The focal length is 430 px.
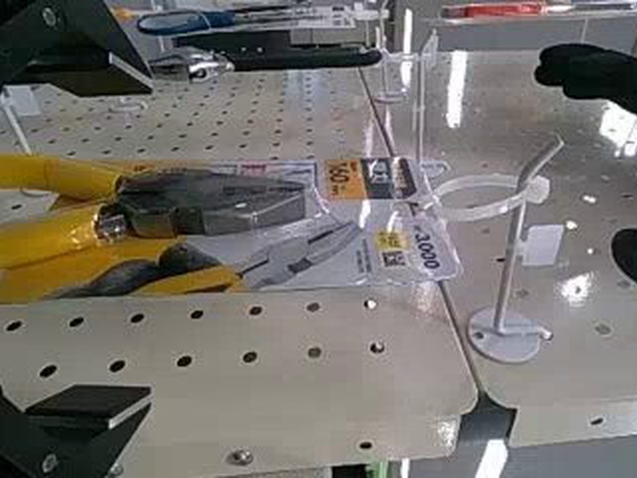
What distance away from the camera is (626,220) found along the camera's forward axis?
0.875 feet

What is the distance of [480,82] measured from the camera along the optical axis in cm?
51.2

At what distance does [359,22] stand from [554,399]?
36.8 cm

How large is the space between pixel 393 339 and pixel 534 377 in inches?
2.51

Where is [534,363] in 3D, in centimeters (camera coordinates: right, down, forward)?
(9.6, 5.6, 18.4)

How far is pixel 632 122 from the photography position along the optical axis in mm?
395

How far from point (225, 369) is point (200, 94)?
0.398 m

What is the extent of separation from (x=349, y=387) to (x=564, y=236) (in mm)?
172

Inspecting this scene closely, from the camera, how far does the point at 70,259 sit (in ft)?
0.437

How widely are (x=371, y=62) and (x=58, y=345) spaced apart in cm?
23.7

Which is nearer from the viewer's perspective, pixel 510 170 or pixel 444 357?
pixel 444 357

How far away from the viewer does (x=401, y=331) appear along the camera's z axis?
0.669 feet

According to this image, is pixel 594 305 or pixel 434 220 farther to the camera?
pixel 594 305

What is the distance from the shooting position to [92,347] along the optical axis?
0.207 metres

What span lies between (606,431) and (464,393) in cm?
6.7

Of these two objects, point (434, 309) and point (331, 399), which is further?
point (434, 309)

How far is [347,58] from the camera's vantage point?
277 millimetres

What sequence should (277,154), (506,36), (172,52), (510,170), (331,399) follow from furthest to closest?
(506,36) → (277,154) → (510,170) → (172,52) → (331,399)

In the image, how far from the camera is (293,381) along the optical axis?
186 mm

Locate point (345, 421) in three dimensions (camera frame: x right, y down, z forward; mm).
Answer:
(11, 72, 170)

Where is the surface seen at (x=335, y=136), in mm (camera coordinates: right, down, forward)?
(16, -94, 395)

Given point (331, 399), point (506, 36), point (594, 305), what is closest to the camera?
point (331, 399)

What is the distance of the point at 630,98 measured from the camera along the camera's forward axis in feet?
0.900
